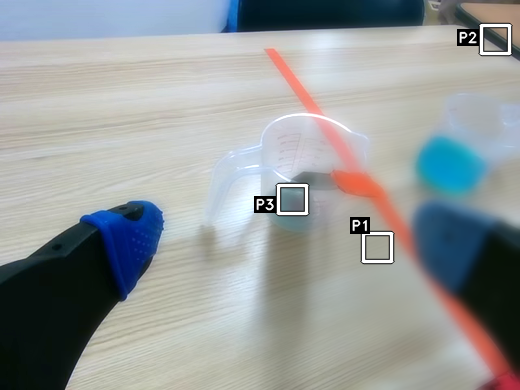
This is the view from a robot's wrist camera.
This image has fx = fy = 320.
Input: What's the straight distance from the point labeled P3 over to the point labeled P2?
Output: 0.762 m.
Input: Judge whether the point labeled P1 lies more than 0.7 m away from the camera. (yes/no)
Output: No.
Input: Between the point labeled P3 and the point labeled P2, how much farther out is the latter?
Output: 0.443 m.
